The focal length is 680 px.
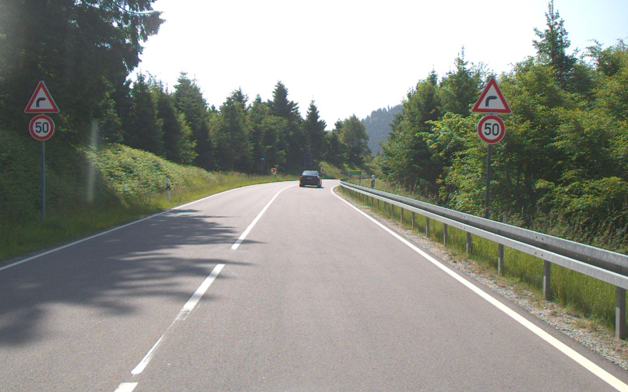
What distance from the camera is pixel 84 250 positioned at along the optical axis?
13.2m

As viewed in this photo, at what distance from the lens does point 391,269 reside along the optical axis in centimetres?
1037

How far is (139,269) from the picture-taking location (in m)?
10.4

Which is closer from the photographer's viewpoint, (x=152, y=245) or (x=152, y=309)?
(x=152, y=309)

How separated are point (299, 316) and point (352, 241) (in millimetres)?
7325

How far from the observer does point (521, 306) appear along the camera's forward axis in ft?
25.4

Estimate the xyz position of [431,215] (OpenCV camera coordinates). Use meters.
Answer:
(2.89, 0.46, 16.87)

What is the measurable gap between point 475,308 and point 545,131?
16157 millimetres

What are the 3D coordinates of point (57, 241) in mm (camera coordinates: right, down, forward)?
(-5494, 922, 14709)

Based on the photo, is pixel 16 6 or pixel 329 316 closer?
pixel 329 316

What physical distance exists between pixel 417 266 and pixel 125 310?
488 cm

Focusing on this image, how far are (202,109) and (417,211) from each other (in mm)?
61804

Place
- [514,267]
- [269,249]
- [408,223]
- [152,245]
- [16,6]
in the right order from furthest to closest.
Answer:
1. [16,6]
2. [408,223]
3. [152,245]
4. [269,249]
5. [514,267]

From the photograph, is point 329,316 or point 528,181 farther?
point 528,181

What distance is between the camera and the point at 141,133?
2081 inches

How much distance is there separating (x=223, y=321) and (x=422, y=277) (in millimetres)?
3800

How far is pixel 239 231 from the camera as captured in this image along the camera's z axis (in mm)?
16141

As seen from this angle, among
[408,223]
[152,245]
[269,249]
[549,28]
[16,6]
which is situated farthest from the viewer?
[549,28]

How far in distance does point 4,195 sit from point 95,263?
881 cm

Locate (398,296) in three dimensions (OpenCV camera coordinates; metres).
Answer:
(1.01, 1.16, 8.28)

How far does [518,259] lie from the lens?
1088cm

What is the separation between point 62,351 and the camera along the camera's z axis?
5.78 meters

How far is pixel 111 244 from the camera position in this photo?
14.1 m
